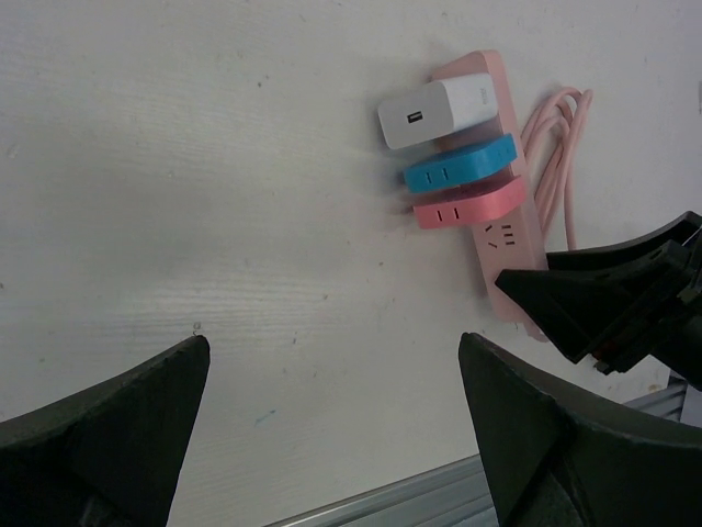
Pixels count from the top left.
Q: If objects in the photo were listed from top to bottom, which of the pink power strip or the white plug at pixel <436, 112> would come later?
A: the pink power strip
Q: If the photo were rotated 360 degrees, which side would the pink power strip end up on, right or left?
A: right
